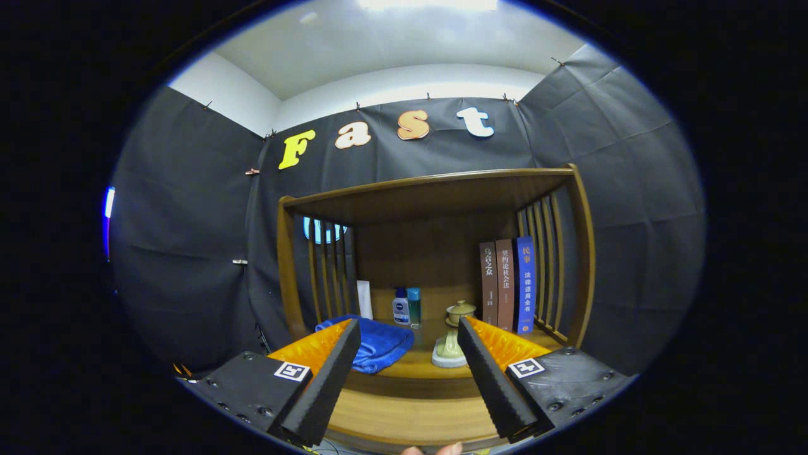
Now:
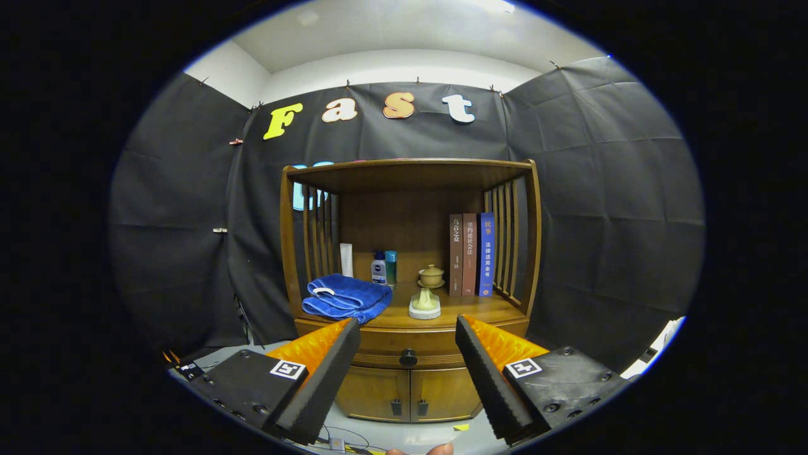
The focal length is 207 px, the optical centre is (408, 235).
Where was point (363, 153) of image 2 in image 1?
[380, 179]
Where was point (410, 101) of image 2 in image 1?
[424, 119]
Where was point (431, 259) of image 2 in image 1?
[461, 295]
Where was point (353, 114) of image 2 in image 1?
[367, 138]
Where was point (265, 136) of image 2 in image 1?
[280, 166]
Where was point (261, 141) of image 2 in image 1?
[277, 171]
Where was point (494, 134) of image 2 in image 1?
[517, 146]
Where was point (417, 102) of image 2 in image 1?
[431, 119]
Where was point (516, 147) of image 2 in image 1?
[542, 158]
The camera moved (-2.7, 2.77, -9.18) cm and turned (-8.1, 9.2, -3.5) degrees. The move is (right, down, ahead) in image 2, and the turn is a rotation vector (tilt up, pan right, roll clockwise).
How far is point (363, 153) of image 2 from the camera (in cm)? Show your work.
Same point in image 1: (380, 179)
Lens distortion: too large to triangulate
Estimated depth ≈ 104.2 cm
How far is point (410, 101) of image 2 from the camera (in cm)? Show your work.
Same point in image 1: (424, 119)
Lens distortion: too large to triangulate
Estimated depth ≈ 105.2 cm
